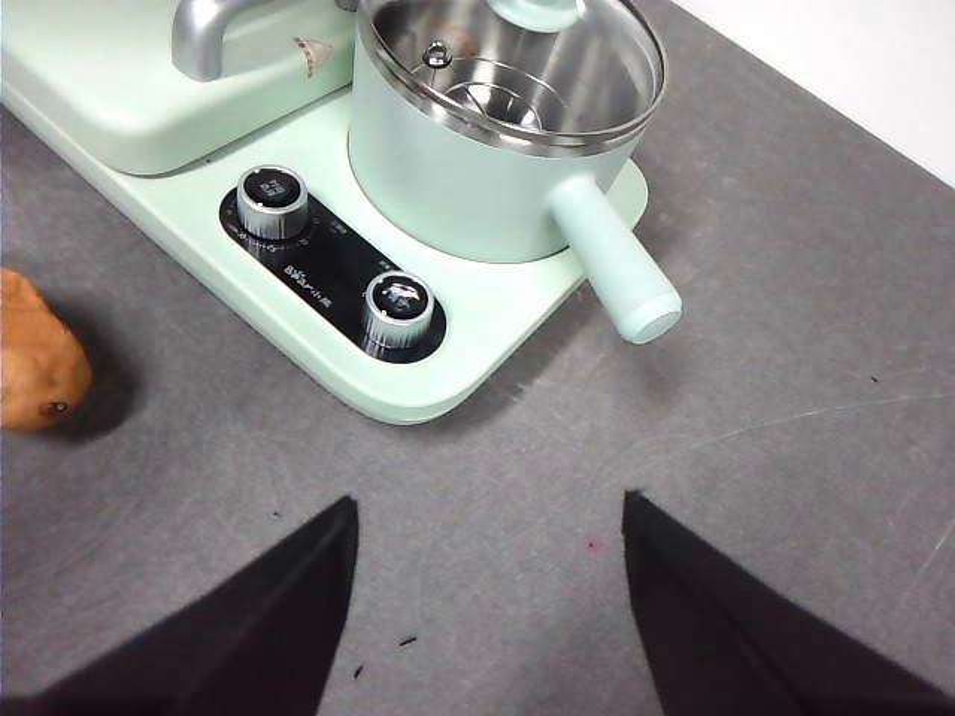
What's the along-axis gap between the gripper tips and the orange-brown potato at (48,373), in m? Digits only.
0.161
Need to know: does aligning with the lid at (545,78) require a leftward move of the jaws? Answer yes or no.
No.
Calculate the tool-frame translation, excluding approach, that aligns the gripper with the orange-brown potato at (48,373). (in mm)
188 to the left, 39 down
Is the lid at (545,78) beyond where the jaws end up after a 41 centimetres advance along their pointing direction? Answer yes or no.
No.
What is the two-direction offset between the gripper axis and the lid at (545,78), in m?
0.031 to the right, 0.080 up
